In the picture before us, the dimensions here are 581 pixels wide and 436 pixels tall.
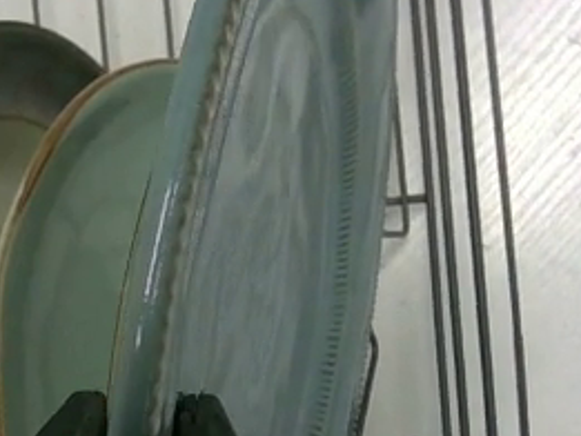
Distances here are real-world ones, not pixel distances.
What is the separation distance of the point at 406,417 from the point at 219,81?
0.279 meters

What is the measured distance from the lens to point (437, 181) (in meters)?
0.369

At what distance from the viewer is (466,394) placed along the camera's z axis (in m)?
0.361

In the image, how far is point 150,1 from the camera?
1.283ft

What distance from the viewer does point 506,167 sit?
0.366 m

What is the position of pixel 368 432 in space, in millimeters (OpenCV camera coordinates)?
(32, 90, 365)

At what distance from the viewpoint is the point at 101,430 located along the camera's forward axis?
12.1cm

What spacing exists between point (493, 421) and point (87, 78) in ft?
0.682

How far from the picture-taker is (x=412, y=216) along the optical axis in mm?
369

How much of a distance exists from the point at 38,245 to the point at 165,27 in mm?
201

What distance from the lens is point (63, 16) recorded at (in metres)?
0.397

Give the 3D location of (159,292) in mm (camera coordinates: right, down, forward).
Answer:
(-15, 9, 100)

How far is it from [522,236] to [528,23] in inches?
3.32

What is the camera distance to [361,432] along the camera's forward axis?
1.188ft

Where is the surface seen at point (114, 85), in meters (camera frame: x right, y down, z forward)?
(-0.048, -0.036, 0.236)

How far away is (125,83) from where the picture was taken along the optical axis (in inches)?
9.42
